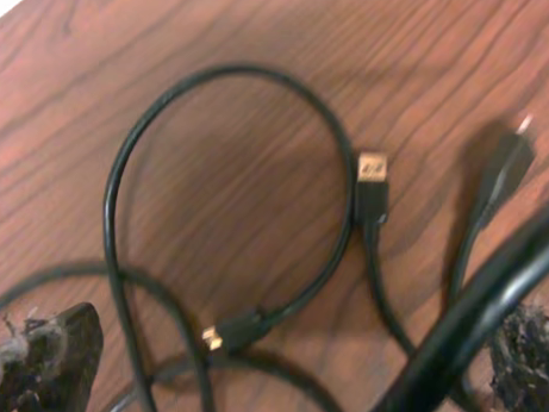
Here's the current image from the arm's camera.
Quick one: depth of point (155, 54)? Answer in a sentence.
Along the camera's viewing axis, point (155, 54) is 0.253m out.

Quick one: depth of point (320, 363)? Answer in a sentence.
Along the camera's viewing axis, point (320, 363) is 0.171m out.

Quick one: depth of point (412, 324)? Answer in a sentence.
Along the camera's viewing axis, point (412, 324) is 0.169m out.

